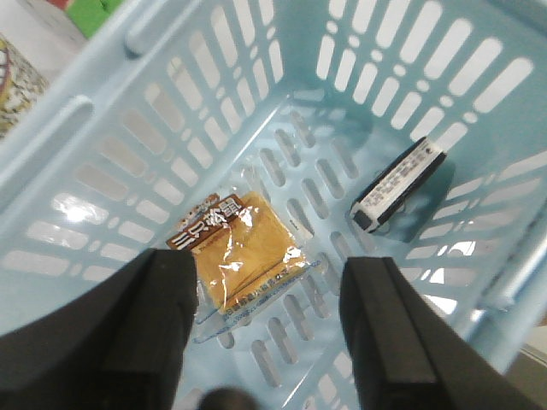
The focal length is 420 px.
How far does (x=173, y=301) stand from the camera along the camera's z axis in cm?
9.3

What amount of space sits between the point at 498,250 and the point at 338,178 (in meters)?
0.188

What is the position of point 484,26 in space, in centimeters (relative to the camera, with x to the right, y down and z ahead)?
(11.0, -8.4, 22.1)

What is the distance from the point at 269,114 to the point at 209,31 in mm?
144

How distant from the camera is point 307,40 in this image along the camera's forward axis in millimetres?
328

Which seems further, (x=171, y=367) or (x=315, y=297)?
(x=315, y=297)

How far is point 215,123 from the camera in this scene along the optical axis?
32.1cm

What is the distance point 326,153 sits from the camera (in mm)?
376

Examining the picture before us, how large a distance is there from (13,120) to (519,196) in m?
0.374

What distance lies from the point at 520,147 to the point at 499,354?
0.138 meters

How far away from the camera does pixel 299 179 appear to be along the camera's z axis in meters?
0.372

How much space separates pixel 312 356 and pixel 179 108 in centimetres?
21.7

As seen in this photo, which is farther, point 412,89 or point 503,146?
point 412,89

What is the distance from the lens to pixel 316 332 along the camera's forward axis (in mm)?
340

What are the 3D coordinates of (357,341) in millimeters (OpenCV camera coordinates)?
(19, 35, 95)

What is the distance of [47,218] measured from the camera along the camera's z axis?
22.7 cm

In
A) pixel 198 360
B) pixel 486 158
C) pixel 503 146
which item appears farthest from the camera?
pixel 198 360

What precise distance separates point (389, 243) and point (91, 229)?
231 mm

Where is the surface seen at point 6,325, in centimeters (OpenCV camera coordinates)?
(-13.8, 7.2, 21.8)

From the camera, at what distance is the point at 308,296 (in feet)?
1.142

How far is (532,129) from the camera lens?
24.3cm

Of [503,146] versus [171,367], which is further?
[503,146]

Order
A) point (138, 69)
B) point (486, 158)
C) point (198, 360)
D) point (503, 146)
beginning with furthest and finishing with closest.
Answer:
point (198, 360) → point (486, 158) → point (503, 146) → point (138, 69)
